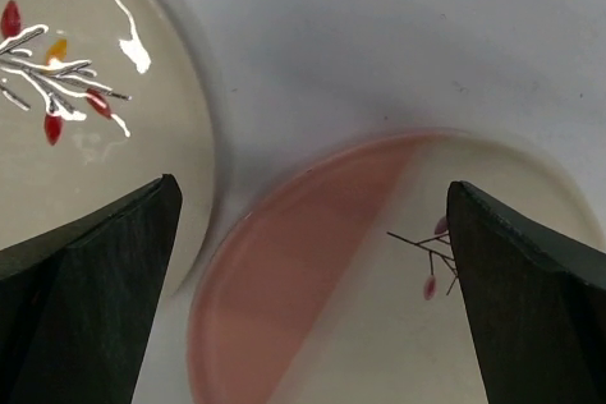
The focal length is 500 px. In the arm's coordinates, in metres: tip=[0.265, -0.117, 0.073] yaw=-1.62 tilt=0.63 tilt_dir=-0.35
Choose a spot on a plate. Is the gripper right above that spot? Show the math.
Plate: pixel (330, 327)
Going straight down, the gripper lands at: (285, 130)
Error right in the picture: about 0.019 m
Error up in the picture: about -0.097 m
Picture right, in the arm's axes = (cos(yaw), sin(yaw)) = (cos(-1.62), sin(-1.62)) = (-0.049, -0.999)
Picture up, in the arm's axes = (-sin(yaw), cos(yaw)) = (0.999, -0.049)
Move = error right * picture right + error up * picture up = 0.019 * (-0.049, -0.999) + (-0.097) * (0.999, -0.049) = (-0.098, -0.014) m
Target = tip + move = (0.265, -0.117) + (-0.098, -0.014) = (0.167, -0.131) m
Length of the move = sqrt((-0.098)^2 + (-0.014)^2) = 0.099 m
Lined up (within 0.02 m)? 0.099 >= 0.02, so no
